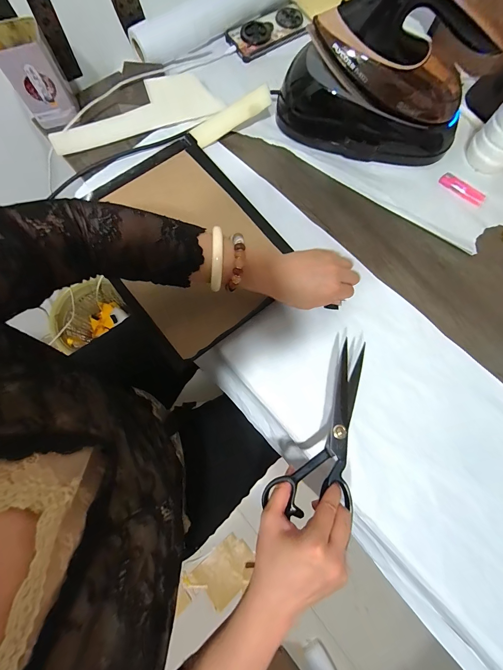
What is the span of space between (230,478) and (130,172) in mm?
558

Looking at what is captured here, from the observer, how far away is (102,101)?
49.8 cm

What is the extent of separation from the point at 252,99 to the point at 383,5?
19.9 centimetres

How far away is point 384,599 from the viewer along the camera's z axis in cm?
102.0

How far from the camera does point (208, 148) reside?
20.17 inches

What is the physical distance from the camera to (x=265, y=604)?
0.948ft

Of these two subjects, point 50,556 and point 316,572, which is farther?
point 316,572

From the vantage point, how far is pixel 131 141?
511mm

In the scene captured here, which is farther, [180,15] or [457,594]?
[180,15]

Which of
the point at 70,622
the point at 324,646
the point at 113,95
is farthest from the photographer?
the point at 324,646

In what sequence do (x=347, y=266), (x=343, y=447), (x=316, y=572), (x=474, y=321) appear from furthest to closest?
1. (x=474, y=321)
2. (x=347, y=266)
3. (x=343, y=447)
4. (x=316, y=572)

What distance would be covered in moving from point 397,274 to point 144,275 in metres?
0.374

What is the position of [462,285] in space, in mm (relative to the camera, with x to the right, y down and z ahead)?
(328, -78, 455)

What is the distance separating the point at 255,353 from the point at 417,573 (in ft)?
1.147

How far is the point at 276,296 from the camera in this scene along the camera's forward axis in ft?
1.224

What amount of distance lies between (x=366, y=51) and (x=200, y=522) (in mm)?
773

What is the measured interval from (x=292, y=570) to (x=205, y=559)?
897 millimetres

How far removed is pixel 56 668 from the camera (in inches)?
6.40

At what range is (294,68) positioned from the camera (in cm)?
46.2

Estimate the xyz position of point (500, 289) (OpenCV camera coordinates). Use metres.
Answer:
(0.385, -0.070, 0.452)

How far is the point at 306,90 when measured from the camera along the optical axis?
46.6 cm

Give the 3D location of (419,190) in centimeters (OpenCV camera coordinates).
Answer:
(28.6, -24.6, 49.7)

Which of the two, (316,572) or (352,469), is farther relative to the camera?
(352,469)
